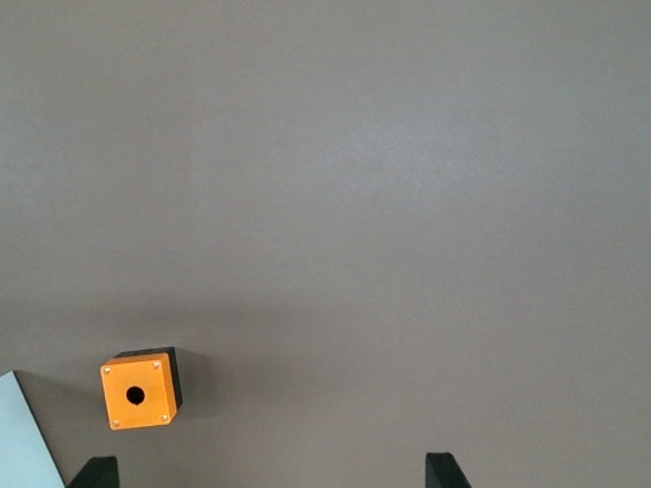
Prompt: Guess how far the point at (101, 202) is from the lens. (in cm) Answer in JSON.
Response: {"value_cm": 63.1}

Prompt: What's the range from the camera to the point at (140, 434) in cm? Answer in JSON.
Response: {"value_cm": 65.1}

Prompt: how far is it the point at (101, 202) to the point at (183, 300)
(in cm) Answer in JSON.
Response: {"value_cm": 15.6}

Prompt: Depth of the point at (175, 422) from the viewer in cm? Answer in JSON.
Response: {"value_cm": 65.2}

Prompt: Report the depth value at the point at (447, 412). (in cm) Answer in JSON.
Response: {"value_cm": 65.9}

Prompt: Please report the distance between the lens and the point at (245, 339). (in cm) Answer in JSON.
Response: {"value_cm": 64.7}

